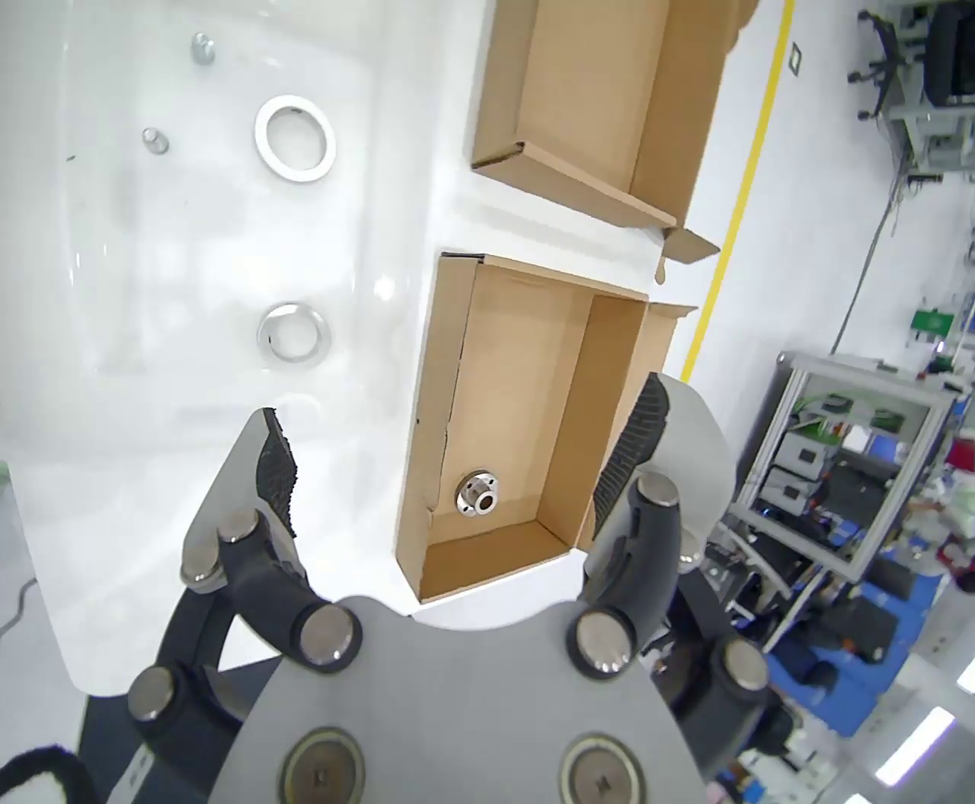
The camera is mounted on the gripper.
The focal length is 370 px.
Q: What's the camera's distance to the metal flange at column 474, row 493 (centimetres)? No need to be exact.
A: approximately 41 centimetres
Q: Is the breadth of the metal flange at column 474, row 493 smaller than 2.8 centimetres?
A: no
